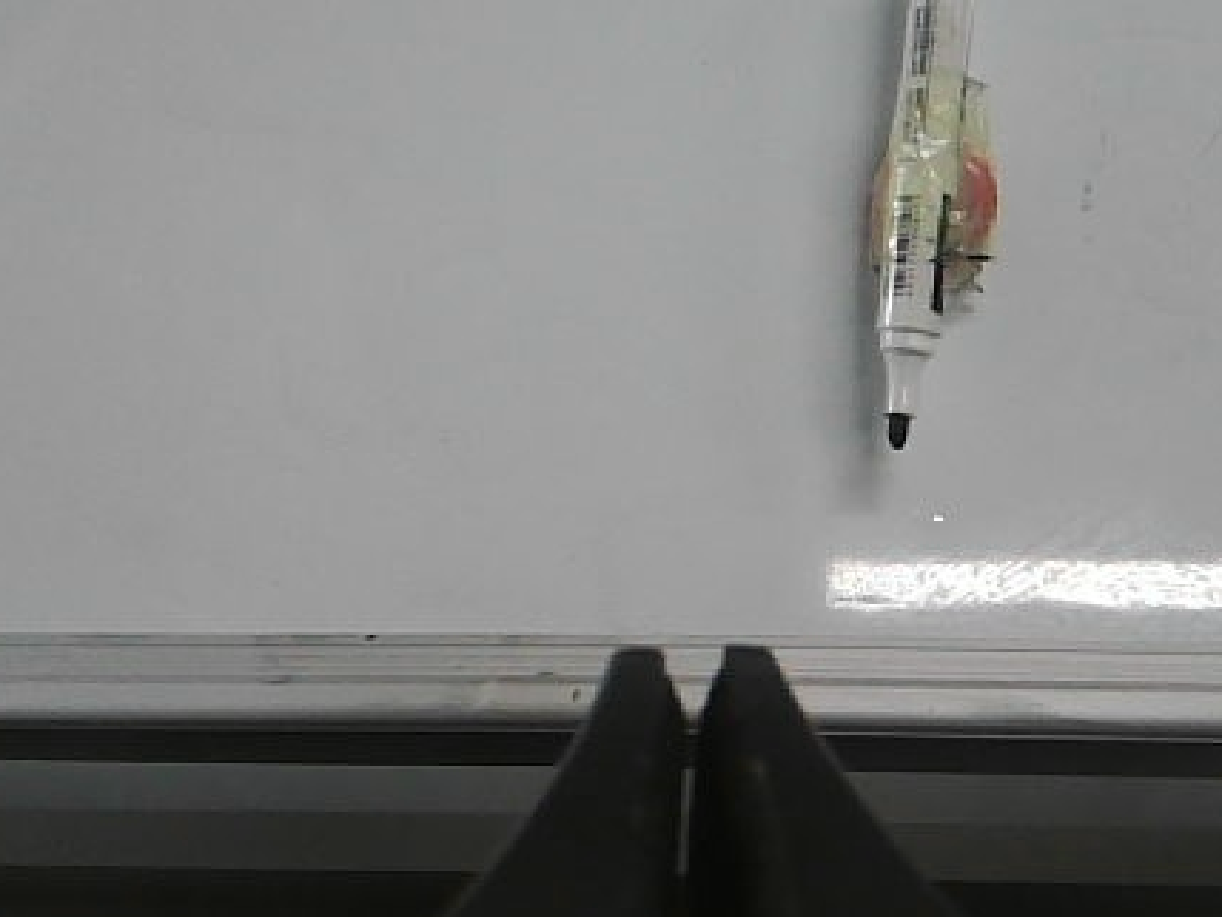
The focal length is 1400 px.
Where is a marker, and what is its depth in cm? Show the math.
Position in the image: (932, 152)
Opposite edges: (887, 155), (961, 162)
Size in pixels = √((961 - 887)² + (162 - 155)²) = 74 px
Real size ≈ 1.7 cm
Distance = focal length × real size / size in pixels = 1400 × 1.7 / 74 = 32.2 cm
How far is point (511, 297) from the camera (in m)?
0.340
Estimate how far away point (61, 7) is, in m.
0.362
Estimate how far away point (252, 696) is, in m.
0.316
